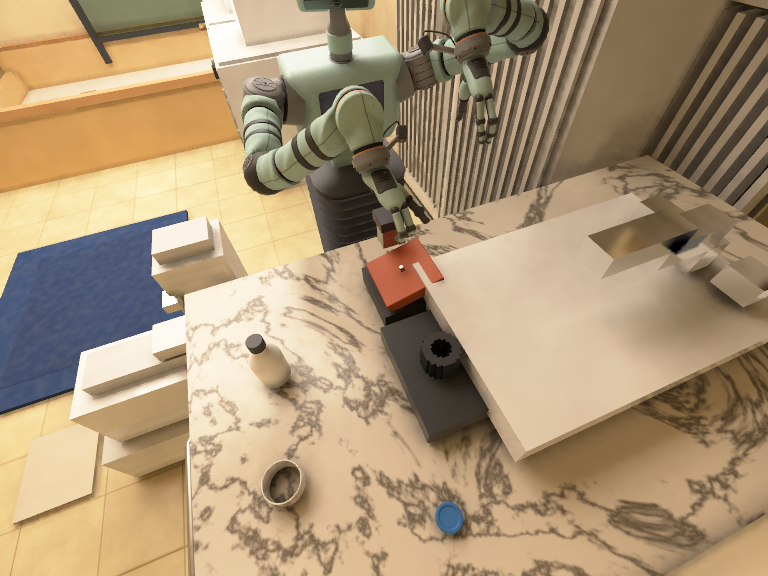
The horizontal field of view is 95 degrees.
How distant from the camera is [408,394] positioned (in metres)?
0.684

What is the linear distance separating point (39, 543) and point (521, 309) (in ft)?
6.305

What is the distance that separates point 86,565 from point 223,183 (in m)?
2.339

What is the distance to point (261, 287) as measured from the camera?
909 millimetres

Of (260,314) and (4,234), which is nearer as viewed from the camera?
(260,314)

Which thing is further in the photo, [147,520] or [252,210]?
[252,210]

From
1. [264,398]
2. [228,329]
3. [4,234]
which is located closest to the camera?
[264,398]

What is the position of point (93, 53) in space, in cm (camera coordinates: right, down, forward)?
(-296.0, -238.9, 358.6)

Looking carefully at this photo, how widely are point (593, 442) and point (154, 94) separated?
3448 millimetres

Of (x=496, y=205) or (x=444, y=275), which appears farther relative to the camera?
(x=496, y=205)

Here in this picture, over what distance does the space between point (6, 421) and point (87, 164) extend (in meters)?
2.149

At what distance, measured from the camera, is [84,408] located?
1.145 meters

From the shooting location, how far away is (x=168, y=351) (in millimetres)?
1166

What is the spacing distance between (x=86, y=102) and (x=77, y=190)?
26.15 inches

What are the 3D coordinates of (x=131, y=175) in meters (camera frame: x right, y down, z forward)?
(-2.055, -0.916, 2.865)

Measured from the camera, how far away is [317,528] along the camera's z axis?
58.0 centimetres

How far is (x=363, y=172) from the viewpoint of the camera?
0.596m

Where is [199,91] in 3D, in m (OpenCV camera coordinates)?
(-1.460, -1.555, 2.786)

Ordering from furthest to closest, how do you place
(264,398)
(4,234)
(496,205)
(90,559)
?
(4,234), (90,559), (496,205), (264,398)

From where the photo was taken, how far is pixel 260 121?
0.814 metres

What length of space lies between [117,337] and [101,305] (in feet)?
0.953

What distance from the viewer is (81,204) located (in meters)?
2.648

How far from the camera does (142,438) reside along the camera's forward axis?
1333mm
